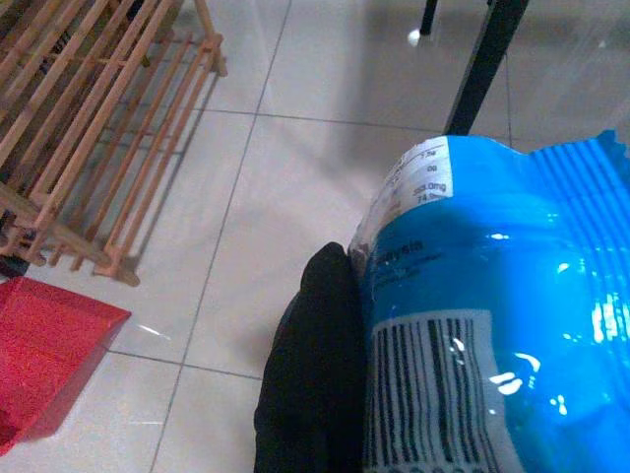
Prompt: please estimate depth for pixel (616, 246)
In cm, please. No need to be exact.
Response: about 6 cm

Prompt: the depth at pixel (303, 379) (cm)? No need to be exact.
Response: about 6 cm

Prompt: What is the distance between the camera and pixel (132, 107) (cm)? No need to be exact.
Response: about 86 cm

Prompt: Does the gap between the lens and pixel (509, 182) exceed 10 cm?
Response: no

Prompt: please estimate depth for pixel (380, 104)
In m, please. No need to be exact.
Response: about 0.87 m

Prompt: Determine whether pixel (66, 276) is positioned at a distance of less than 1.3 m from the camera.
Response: yes

